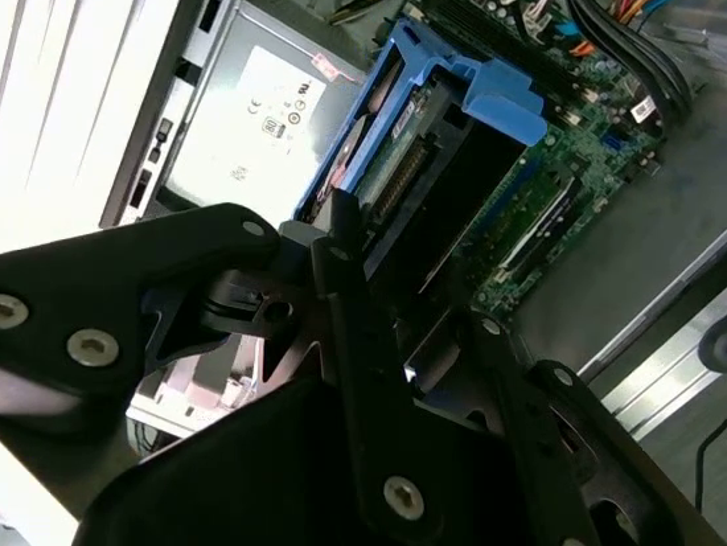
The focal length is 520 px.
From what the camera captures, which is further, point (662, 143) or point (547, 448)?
point (662, 143)

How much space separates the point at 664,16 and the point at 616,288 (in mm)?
189

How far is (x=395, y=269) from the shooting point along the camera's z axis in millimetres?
132

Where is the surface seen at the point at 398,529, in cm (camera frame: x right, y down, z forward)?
(0.4, 3.0, 6.1)

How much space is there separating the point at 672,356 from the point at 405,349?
1.846 ft

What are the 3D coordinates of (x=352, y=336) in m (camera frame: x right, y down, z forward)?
(-0.002, 0.011, 0.087)

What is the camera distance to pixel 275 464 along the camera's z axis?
0.07 metres

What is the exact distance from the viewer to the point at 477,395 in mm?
104

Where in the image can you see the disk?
(434,130)

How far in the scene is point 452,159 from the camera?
12.2cm

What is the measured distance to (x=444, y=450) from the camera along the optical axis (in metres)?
0.08

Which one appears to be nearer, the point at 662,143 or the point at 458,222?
the point at 458,222

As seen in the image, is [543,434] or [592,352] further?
[592,352]

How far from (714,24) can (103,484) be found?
1.228ft

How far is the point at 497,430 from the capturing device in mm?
91

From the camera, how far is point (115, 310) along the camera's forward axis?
7.4cm

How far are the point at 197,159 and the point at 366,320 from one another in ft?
0.80

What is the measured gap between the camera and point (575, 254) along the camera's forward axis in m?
0.48
